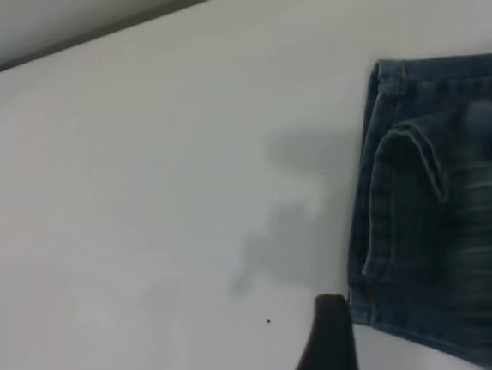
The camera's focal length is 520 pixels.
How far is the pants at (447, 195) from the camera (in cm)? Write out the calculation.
Real size ≈ 20.1 cm
Endpoints: (447, 57), (447, 353)
Size in pixels = 353 − 57 = 296 px
Depth = focal length × real size ÷ size in pixels = 520 × 20.1 ÷ 296 = 35.3 cm
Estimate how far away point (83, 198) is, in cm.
39.7
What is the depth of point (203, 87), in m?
0.39
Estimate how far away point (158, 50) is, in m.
0.40
